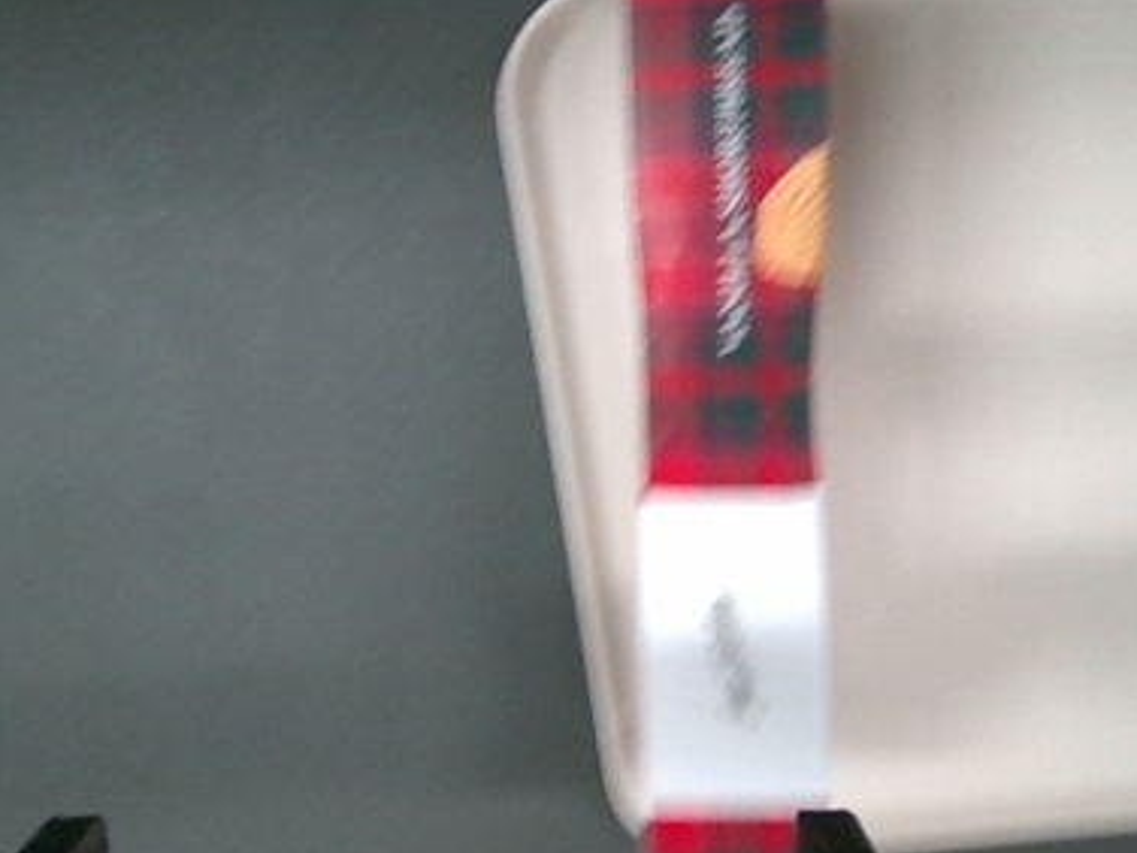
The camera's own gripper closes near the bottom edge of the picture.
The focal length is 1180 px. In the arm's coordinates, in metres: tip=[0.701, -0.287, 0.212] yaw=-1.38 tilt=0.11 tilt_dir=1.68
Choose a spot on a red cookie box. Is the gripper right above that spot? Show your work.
Red cookie box: pixel (730, 204)
Spot straight below the gripper: (561, 514)
Error right in the picture ≈ 0.045 m
Error up in the picture ≈ 0.089 m
Picture right, in the arm's axes = (cos(yaw), sin(yaw)) = (cos(-1.38), sin(-1.38)) = (0.190, -0.982)
Picture up, in the arm's axes = (-sin(yaw), cos(yaw)) = (0.982, 0.190)
Move = error right × picture right + error up × picture up = 0.045 × (0.190, -0.982) + 0.089 × (0.982, 0.190) = (0.096, -0.027) m
Goal = tip + move = (0.701, -0.287) + (0.096, -0.027) = (0.797, -0.314) m
Length of the move = √(0.096² + (-0.027)²) = 0.100 m
Lined up (within 0.02 m)? 0.100 ≥ 0.02, so no
